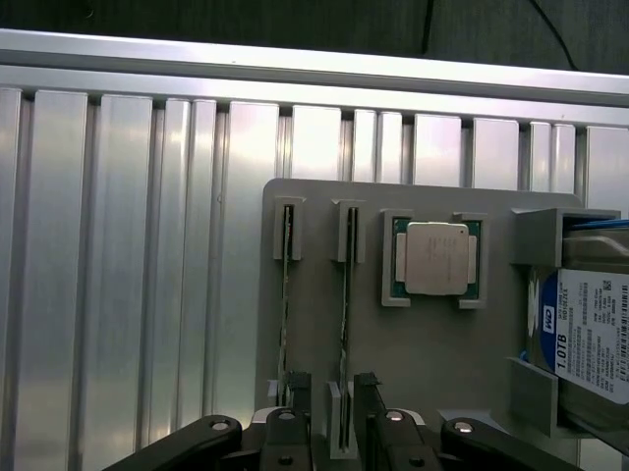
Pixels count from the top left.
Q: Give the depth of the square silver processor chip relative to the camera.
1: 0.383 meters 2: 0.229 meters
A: 2
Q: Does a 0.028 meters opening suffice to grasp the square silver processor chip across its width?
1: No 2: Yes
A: 1
